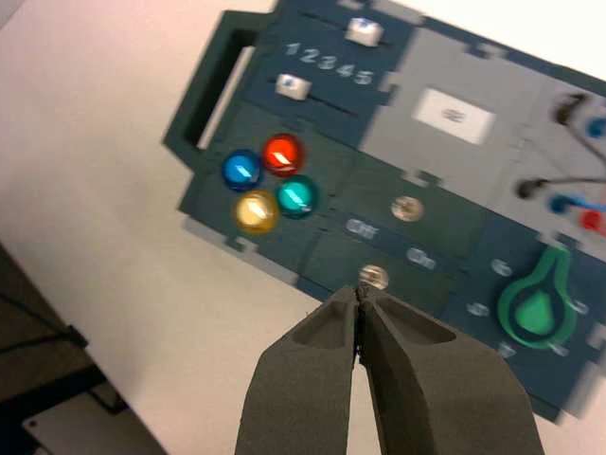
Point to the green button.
296,196
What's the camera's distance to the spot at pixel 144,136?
43.2 centimeters.
